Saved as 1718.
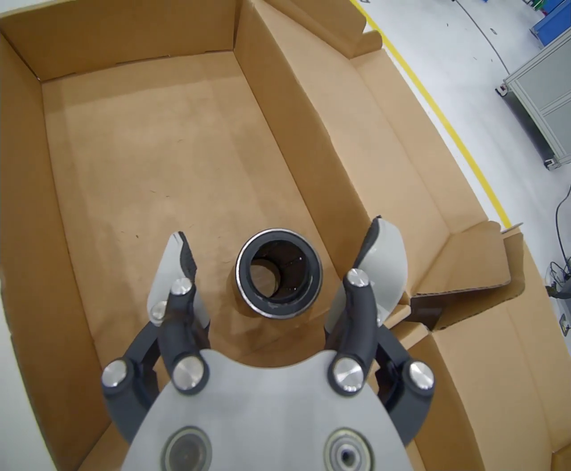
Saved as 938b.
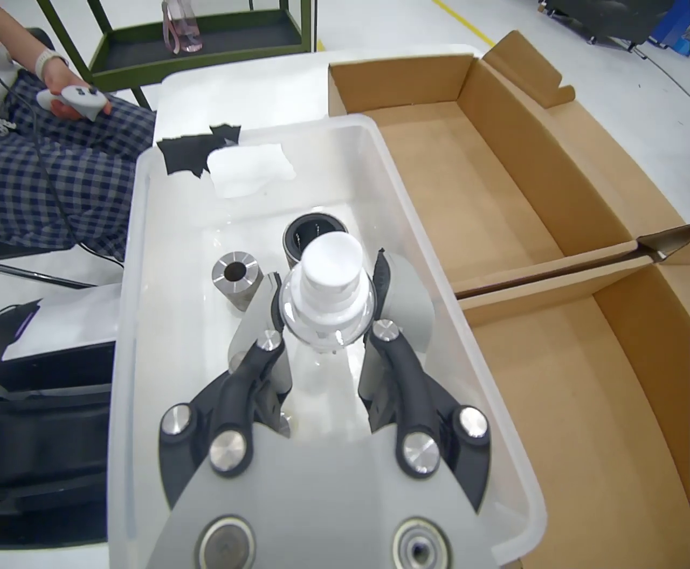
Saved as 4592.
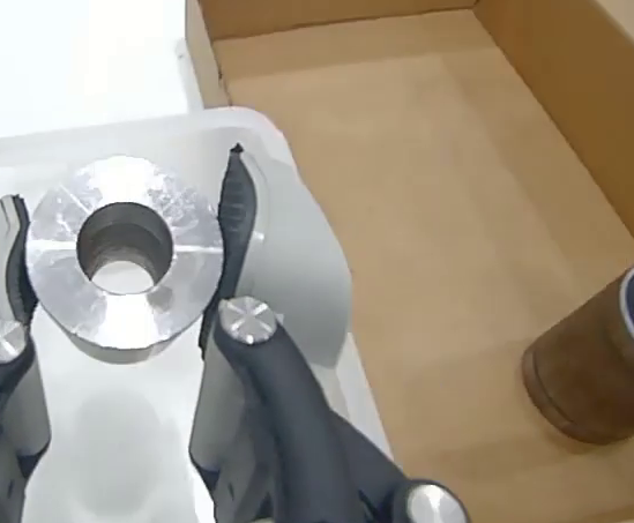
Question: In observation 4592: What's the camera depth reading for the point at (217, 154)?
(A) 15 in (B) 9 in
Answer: (B)

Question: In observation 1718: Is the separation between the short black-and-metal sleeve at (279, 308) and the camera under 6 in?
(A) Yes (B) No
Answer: (A)

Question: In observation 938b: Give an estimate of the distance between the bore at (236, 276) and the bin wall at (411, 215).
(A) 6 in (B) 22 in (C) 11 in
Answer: (A)

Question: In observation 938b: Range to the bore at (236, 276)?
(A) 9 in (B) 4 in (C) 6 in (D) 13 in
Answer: (A)

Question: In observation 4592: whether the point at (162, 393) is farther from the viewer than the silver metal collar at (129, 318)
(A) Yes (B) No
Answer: (A)

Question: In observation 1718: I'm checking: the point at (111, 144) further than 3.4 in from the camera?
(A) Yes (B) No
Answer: (A)

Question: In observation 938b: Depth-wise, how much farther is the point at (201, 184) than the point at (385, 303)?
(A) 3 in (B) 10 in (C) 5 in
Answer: (C)

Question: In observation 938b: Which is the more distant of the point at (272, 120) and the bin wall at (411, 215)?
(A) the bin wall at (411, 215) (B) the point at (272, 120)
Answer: (B)

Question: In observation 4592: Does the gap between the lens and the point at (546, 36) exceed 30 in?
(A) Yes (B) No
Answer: (B)

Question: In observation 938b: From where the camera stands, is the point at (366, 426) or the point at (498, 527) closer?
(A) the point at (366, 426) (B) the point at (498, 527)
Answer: (B)

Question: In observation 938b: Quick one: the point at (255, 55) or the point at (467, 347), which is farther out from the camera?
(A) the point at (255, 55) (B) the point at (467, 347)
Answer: (A)

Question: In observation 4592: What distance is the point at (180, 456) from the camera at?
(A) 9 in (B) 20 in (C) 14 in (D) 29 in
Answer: (A)

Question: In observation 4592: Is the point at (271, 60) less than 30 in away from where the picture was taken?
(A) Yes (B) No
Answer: (A)

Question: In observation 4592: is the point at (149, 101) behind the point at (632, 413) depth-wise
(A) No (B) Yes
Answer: (B)

